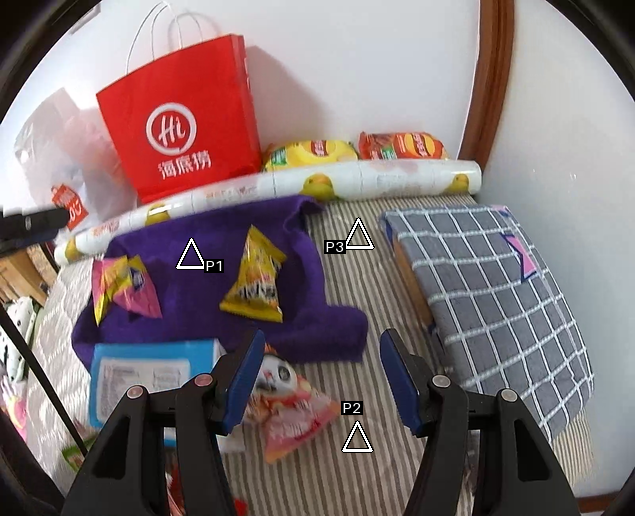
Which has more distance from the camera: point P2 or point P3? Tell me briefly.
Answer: Point P3, by depth.
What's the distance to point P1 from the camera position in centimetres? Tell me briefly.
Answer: About 31.1 cm.
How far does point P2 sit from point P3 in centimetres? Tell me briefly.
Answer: ~25.2 cm
